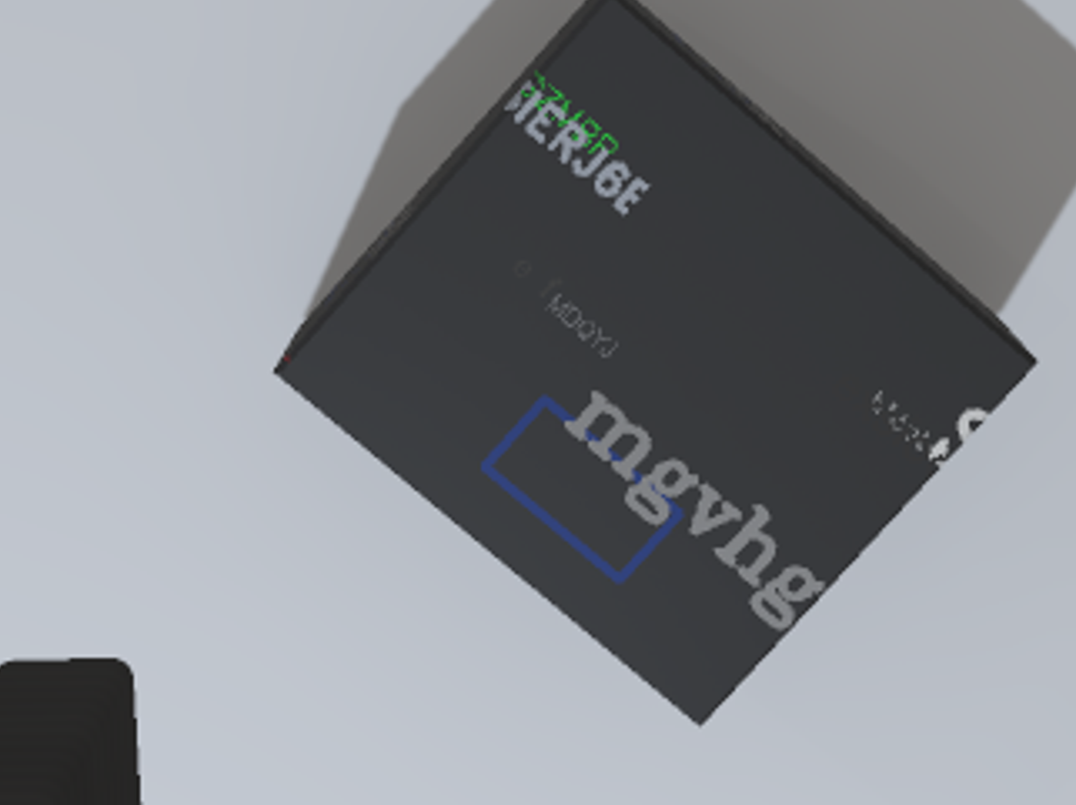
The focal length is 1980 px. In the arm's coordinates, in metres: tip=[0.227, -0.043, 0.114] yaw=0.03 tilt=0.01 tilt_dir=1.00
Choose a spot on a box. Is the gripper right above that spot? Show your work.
Box: at (653, 355)
Spot straight below the gripper: (686, 405)
Gap right in the picture ~ -0.005 m
Gap up in the picture ~ 0.007 m
Picture right, in the arm's axes = (cos(yaw), sin(yaw)) = (cos(0.03), sin(0.03)) = (1.000, 0.030)
Picture up, in the arm's axes = (-sin(yaw), cos(yaw)) = (-0.030, 1.000)
Move = gap right * picture right + gap up * picture up = -0.005 * (1.000, 0.030) + 0.007 * (-0.030, 1.000) = (-0.005, 0.007) m
New position = tip + move = (0.227, -0.043) + (-0.005, 0.007) = (0.222, -0.036) m
Length of the move = sqrt((-0.005)**2 + 0.007**2) = 0.009 m
Lined up (within 0.02 m)? 0.009 < 0.02, so yes
